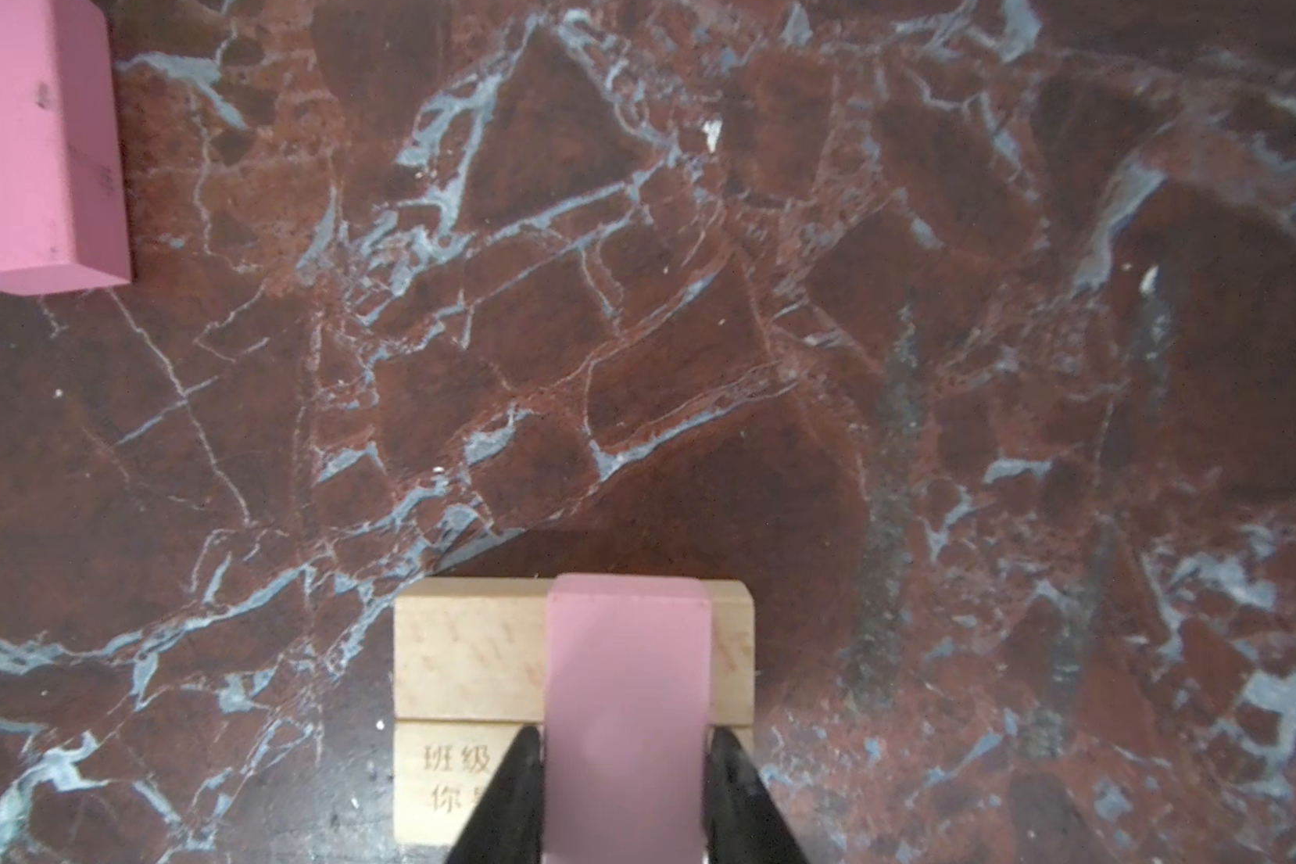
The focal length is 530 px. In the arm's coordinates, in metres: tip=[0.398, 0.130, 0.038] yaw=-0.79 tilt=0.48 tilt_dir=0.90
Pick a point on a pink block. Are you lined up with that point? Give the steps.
Pink block: at (15, 32)
Spot straight below the gripper: (613, 751)
Offset right in the picture: about -0.128 m
Offset up in the picture: about 0.134 m
Picture right, in the arm's axes = (cos(yaw), sin(yaw)) = (cos(-0.79), sin(-0.79)) = (0.704, -0.710)
Picture up, in the arm's axes = (-sin(yaw), cos(yaw)) = (0.710, 0.704)
Move = offset right * picture right + offset up * picture up = -0.128 * (0.704, -0.710) + 0.134 * (0.710, 0.704) = (0.005, 0.185) m
Goal = tip + move = (0.398, 0.130) + (0.005, 0.185) = (0.403, 0.315) m
Length of the move = sqrt(0.005^2 + 0.185^2) = 0.185 m
Lined up (within 0.02 m)? 0.185 >= 0.02, so no
